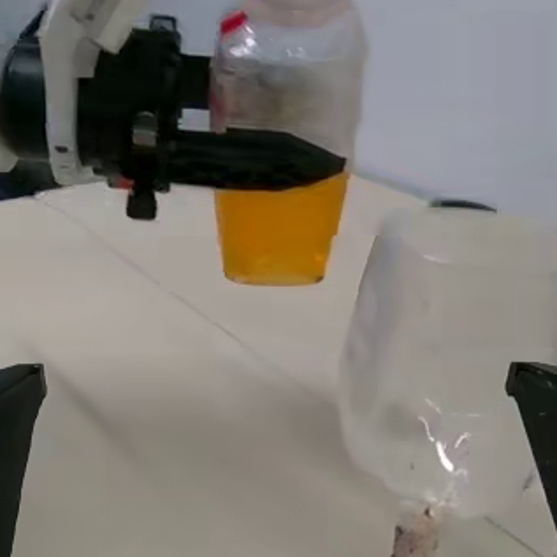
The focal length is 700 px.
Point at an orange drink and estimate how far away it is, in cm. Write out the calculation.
Location: (278, 227)
Edge pixels: (219, 243), (338, 227)
Span in the image = sqrt((338 - 219)^2 + (243 - 227)^2) = 120 px
Physical span ≈ 5.4 cm
Distance from the camera = focal length * physical span / span in the image = 700 * 5.4 / 120 = 31.5 cm
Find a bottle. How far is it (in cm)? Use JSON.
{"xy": [289, 92], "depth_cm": 26.0}
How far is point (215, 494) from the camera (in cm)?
34.4
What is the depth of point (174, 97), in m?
0.266
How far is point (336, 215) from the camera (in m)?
0.302
